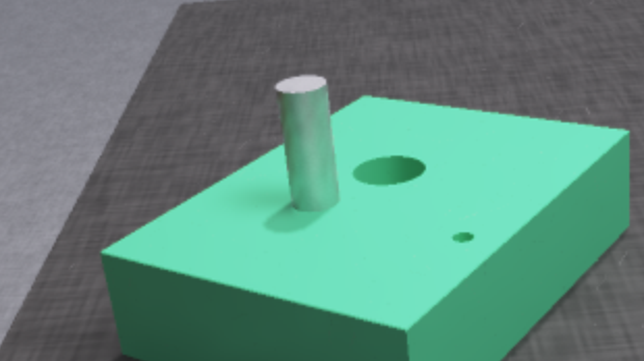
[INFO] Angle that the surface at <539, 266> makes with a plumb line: 0°
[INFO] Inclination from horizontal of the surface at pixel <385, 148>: 2°
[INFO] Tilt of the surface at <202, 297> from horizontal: 90°
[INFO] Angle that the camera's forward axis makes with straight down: 67°
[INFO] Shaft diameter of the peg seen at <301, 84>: 0.8 inches
